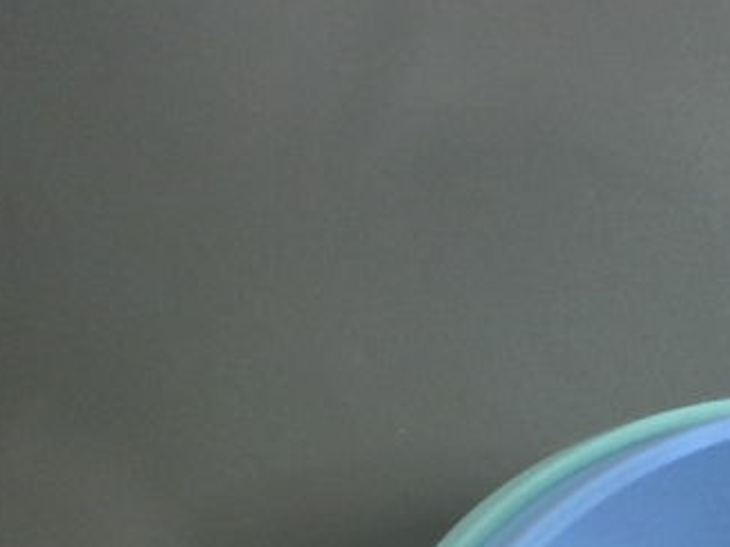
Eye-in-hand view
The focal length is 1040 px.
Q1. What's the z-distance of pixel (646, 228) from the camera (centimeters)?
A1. about 24.4 cm

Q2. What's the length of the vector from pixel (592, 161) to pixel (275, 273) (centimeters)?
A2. about 7.8 cm

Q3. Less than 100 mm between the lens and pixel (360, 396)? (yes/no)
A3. no

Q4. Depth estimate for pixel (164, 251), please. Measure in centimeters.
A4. about 23.2 cm

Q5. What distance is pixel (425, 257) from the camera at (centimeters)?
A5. about 23.8 cm

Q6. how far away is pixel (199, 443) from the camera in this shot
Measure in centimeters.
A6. about 23.1 cm

